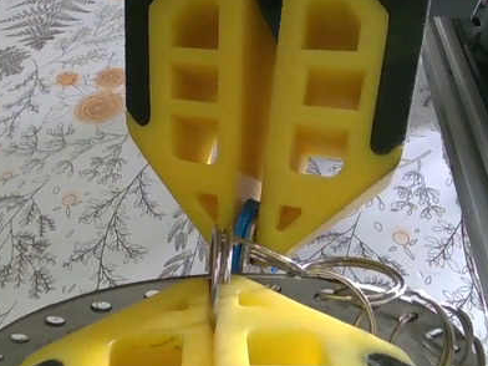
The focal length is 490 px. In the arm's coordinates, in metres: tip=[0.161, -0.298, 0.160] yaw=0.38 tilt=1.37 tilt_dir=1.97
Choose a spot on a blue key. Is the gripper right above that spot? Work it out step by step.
Blue key: at (237, 255)
Where the gripper would land: below the picture
Gap right in the picture ≈ 0.006 m
Gap up in the picture ≈ 0.009 m
Picture right, in the arm's axes = (cos(yaw), sin(yaw)) = (cos(0.38), sin(0.38)) = (0.929, 0.371)
Picture up, in the arm's axes = (-sin(yaw), cos(yaw)) = (-0.371, 0.929)
Move = gap right × picture right + gap up × picture up = 0.006 × (0.929, 0.371) + 0.009 × (-0.371, 0.929) = (0.002, 0.011) m
New position = tip + move = (0.161, -0.298) + (0.002, 0.011) = (0.163, -0.287) m
Length of the move = √(0.002² + 0.011²) = 0.011 m
Lined up (within 0.02 m)? 0.011 < 0.02, so yes
